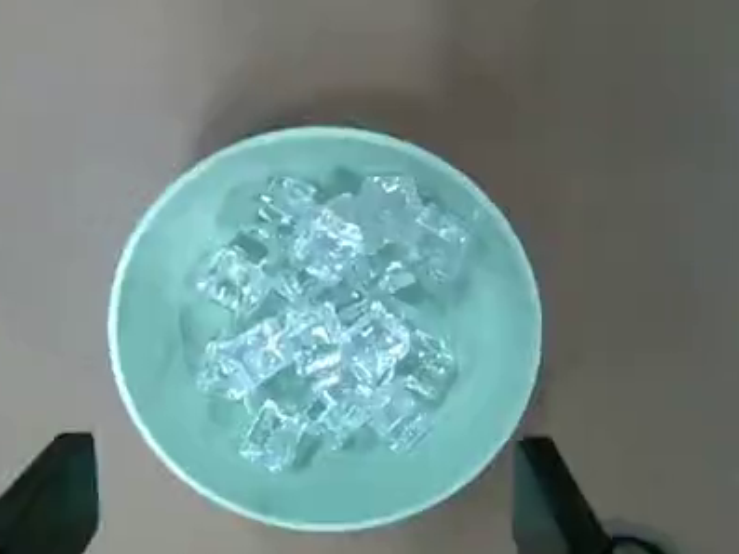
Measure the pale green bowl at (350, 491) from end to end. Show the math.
True size ≈ 13.3 cm
Opposite edges: (108, 329), (540, 329)
Size in pixels = 540 - 108 = 432 px
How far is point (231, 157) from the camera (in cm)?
21.3
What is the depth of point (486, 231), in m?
0.222
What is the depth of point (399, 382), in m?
0.258
